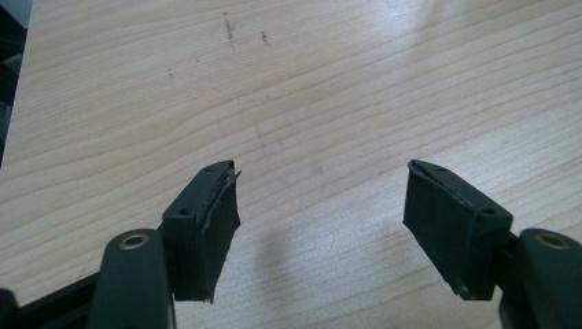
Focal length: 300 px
what is distance of the surface at column 354, row 47 to the camera
(A) 177mm
(B) 268mm
A
What's the depth of the surface at column 456, row 287 in this frame?
(A) 145mm
(B) 75mm
(C) 39mm
B
Could you estimate how far the surface at column 434, row 247 is from the camera?
(A) 84mm
(B) 182mm
A
Give the 3D distance separating the surface at column 332, row 298 and the surface at column 354, row 47.
(A) 78mm
(B) 138mm
B
What distance separates the surface at column 548, row 178 from the camera?
(A) 66mm
(B) 126mm
B
